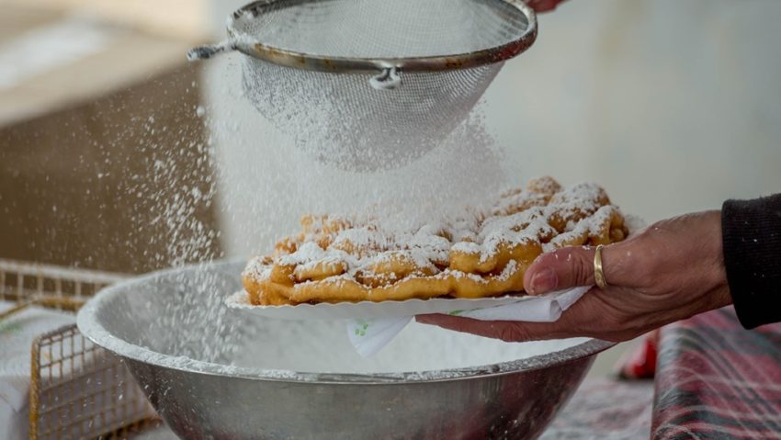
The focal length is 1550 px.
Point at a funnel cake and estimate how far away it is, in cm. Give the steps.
Location: (432, 249)
Opposite edges: (244, 285), (622, 216)
Apparent span = √((622 − 244)² + (285 − 216)²) = 384 px
Physical span ≈ 23.3 cm
Distance from the camera = focal length × physical span / apparent span = 1550 × 23.3 / 384 = 94.0 cm
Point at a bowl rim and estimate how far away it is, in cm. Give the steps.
Location: (267, 374)
Opposite edges: (76, 322), (613, 344)
Apparent span = √((613 − 76)² + (344 − 322)²) = 537 px
Physical span ≈ 30.6 cm
Distance from the camera = focal length × physical span / apparent span = 1550 × 30.6 / 537 = 88.3 cm
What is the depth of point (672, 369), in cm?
104.1
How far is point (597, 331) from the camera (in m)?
0.942
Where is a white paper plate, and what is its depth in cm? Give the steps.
Location: (368, 307)
Opposite edges: (231, 307), (531, 298)
Apparent span = √((531 − 231)² + (307 − 298)²) = 300 px
Physical span ≈ 17.9 cm
Distance from the camera = focal length × physical span / apparent span = 1550 × 17.9 / 300 = 92.5 cm
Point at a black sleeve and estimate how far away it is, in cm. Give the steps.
Location: (753, 258)
Opposite edges: (750, 200), (757, 325)
Apparent span = √((757 − 750)² + (325 − 200)²) = 125 px
Physical span ≈ 7.3 cm
Distance from the camera = focal length × physical span / apparent span = 1550 × 7.3 / 125 = 90.5 cm
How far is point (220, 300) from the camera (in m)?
1.075
